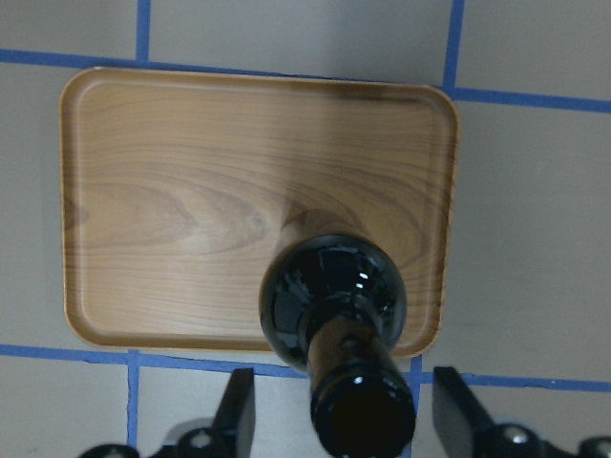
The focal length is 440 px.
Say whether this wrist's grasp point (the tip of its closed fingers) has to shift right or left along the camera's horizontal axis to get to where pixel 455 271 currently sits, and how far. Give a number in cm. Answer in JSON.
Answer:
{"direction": "right", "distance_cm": 11.2}

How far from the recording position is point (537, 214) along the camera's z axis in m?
0.371

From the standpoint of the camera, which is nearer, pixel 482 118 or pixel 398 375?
pixel 398 375

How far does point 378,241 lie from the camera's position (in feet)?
1.206

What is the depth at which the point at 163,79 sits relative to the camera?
34.6cm

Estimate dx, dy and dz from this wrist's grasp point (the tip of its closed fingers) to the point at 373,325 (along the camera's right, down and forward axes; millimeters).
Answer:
(14, -19, 18)

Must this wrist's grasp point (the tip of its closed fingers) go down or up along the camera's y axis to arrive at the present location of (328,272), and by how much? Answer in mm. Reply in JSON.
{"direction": "up", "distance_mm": 39}

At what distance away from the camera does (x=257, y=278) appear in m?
0.370

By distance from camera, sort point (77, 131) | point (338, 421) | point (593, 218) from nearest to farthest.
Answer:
point (338, 421), point (77, 131), point (593, 218)

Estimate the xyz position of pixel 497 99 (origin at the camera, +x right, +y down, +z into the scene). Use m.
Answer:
(0.152, -0.104, 0.357)

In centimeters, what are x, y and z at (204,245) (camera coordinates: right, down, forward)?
(-8.7, 1.5, 36.5)

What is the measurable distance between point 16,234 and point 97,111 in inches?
4.84

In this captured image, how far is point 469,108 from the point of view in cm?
35.7

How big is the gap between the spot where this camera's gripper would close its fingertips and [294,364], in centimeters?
4.2

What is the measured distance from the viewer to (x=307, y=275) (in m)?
0.199

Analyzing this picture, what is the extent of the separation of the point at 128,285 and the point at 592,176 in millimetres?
398

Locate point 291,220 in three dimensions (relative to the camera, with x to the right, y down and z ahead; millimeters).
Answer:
(-15, -6, 355)

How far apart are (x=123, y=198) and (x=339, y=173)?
17.6 centimetres

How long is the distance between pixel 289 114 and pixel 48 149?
196mm

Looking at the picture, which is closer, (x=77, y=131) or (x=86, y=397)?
(x=77, y=131)

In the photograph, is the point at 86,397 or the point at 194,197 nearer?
the point at 194,197

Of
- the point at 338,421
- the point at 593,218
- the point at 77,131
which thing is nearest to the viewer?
the point at 338,421

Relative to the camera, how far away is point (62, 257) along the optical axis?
0.362 m

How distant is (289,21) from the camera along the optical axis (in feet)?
1.131

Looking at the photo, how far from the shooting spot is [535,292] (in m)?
0.380

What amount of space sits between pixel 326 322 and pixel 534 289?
0.278 m

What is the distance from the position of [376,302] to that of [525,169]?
24.1 cm
